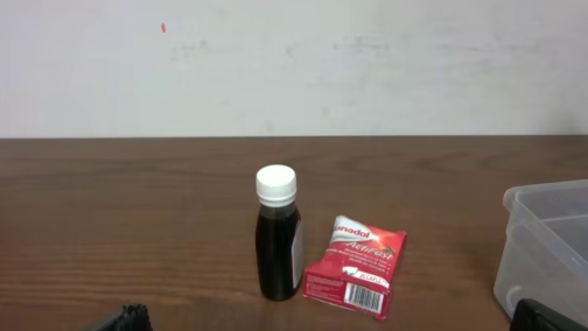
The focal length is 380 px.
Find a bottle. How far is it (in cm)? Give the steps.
Pixel: (279, 219)
Edges: (256, 233), (300, 231)
Span in pixels = √((300 − 256)² + (233 − 231)²) = 44 px
Actual span ≈ 3.4 cm
Depth = focal length × actual span ÷ span in pixels = 380 × 3.4 ÷ 44 = 29.4 cm
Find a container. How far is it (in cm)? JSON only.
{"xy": [582, 219], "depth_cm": 31.7}
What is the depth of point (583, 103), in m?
0.598
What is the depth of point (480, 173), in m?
0.516
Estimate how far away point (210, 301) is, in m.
0.322
